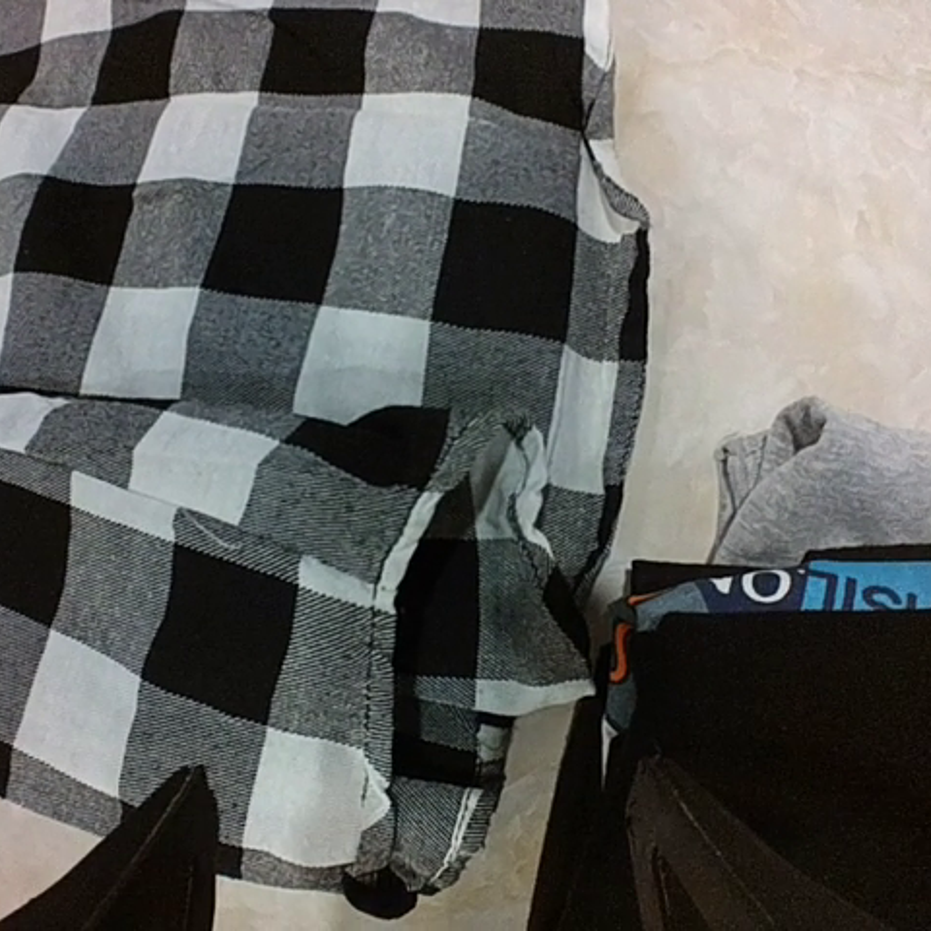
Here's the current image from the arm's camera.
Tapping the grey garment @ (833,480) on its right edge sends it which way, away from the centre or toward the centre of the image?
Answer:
Toward the centre
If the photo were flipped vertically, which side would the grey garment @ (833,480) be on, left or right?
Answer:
Right
